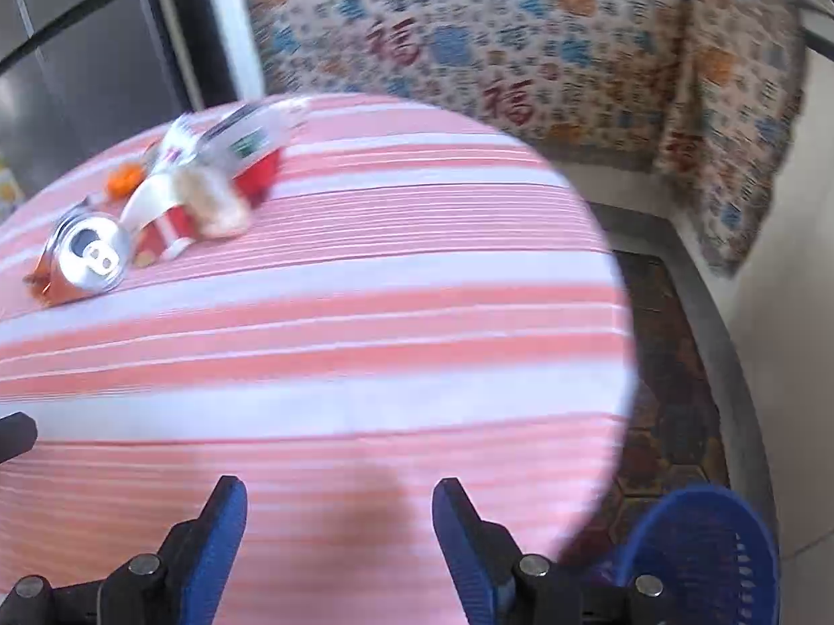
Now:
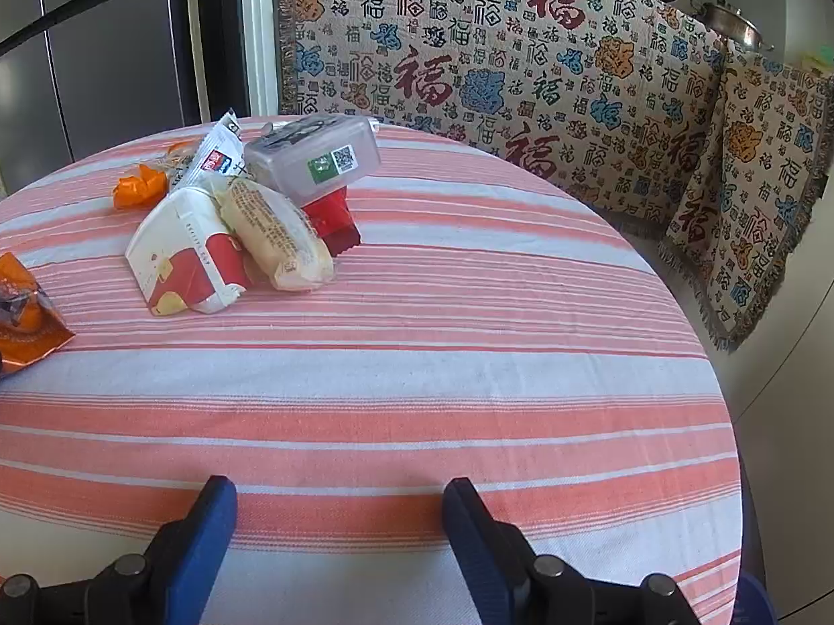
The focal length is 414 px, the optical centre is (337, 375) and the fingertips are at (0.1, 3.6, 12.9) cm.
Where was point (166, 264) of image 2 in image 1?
[139, 234]
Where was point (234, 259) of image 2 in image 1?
[185, 223]
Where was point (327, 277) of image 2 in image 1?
[245, 224]
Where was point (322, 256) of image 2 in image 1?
[242, 210]
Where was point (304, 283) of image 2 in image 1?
[228, 234]
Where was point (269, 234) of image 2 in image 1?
[205, 202]
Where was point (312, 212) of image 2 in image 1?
[240, 180]
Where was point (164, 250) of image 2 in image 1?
[137, 225]
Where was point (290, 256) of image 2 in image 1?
[219, 214]
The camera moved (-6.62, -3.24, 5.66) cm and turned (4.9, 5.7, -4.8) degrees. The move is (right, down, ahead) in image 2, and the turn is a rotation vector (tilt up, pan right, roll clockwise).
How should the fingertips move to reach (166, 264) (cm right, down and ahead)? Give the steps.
Same point in image 1: (139, 234)
Lens distortion: too large to triangulate
Estimated depth: about 17.6 cm
Right of the camera: about -8.0 cm
Down from the camera: about -5.2 cm
From the fingertips = (right, down, depth) - fingertips = (-8.0, -5.2, 17.6) - (0.1, 3.6, 12.9) = (-8.1, -8.8, 4.7) cm
Between the fingers? no
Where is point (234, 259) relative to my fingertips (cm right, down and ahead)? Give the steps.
Same point in image 1: (185, 223)
Lens distortion: too large to triangulate
Estimated depth: about 17.8 cm
Right of the camera: about -4.7 cm
Down from the camera: about -5.2 cm
From the fingertips = (right, down, depth) - fingertips = (-4.7, -5.2, 17.8) - (0.1, 3.6, 12.9) = (-4.8, -8.8, 4.9) cm
Between the fingers? no
